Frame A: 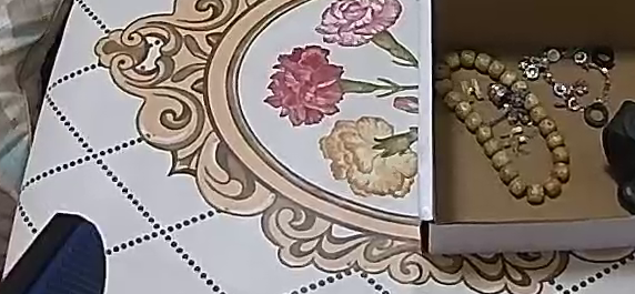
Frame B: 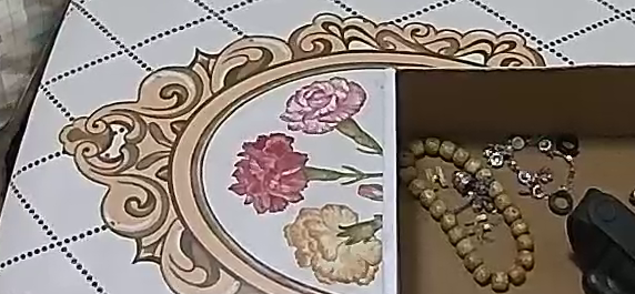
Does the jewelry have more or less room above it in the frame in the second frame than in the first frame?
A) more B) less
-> A
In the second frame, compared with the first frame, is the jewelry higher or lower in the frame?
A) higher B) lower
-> B
